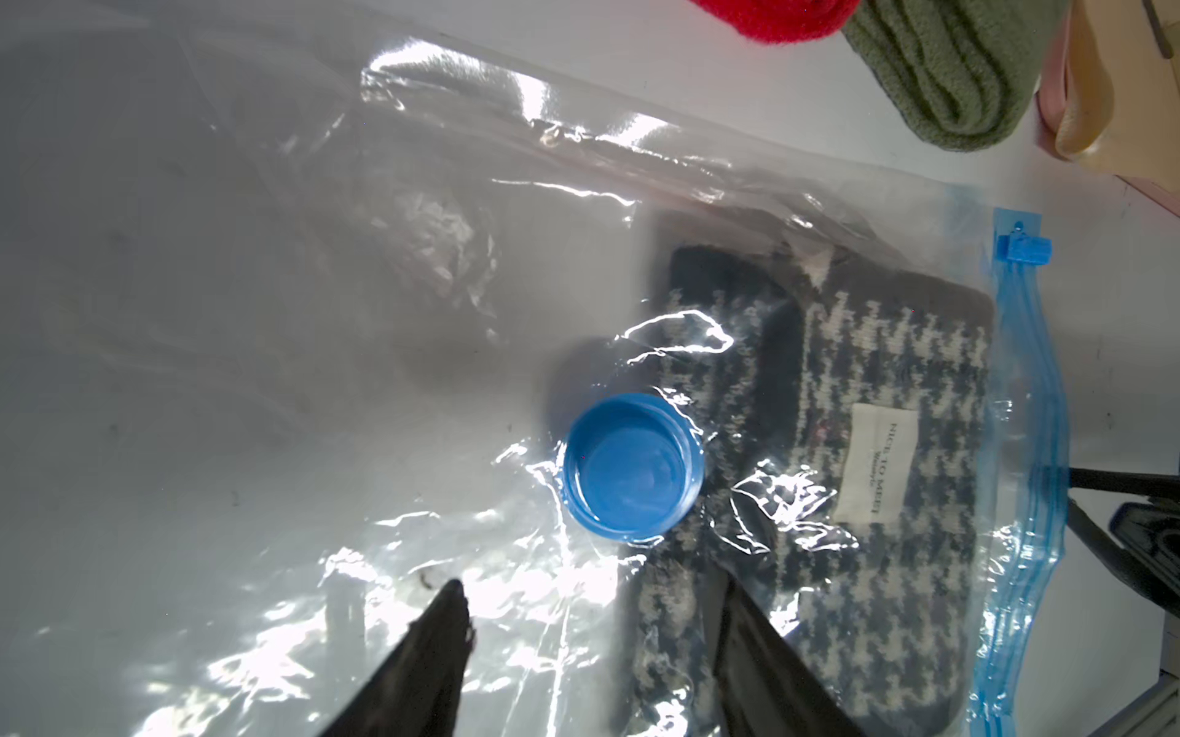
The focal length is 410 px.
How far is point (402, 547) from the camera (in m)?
0.14
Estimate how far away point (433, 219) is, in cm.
13.8
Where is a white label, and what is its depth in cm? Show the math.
Pixel: (882, 443)
Edge pixels: (866, 522), (887, 408)
Apparent span = sqrt((887 - 866)**2 + (522 - 408)**2) = 116 px
Actual span ~ 4.6 cm
Depth = focal length * actual span / apparent span = 410 * 4.6 / 116 = 16.3 cm
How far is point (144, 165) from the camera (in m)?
0.11
